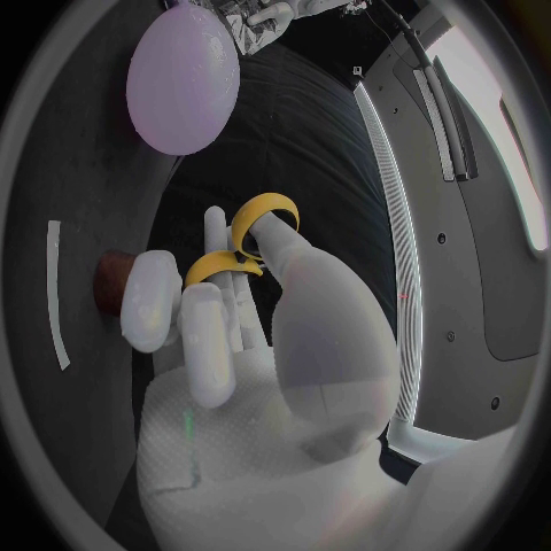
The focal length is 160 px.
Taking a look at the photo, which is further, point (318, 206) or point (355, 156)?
point (355, 156)

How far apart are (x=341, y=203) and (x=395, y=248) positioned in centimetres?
71.1

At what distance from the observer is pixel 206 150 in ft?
2.235

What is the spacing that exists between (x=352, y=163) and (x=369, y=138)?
0.801 metres

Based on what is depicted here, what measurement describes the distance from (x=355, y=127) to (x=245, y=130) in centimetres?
149.9

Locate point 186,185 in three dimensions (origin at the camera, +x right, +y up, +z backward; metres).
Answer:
(-0.405, 0.342, -0.631)

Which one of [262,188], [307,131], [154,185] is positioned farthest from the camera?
[307,131]

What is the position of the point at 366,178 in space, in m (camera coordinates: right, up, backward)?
(0.942, 0.760, -1.248)

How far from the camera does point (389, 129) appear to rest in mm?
1201

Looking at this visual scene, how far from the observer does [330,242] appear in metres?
0.916

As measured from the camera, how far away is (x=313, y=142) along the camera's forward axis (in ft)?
3.342

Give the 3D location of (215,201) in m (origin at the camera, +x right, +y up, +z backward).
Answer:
(-0.264, 0.277, -0.674)

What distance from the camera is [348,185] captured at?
43.28 inches

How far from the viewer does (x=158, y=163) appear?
26.0 centimetres

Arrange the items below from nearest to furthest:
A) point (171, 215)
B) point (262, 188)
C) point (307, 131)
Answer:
point (171, 215) → point (262, 188) → point (307, 131)

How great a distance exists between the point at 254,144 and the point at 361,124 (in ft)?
5.790

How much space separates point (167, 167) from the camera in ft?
0.985

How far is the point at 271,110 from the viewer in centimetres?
91.5

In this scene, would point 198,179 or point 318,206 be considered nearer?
point 198,179

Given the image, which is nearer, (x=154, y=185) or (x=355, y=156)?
(x=154, y=185)

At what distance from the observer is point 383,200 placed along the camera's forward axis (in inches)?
51.89

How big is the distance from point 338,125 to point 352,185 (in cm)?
64.3

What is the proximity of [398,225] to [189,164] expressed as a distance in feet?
5.614
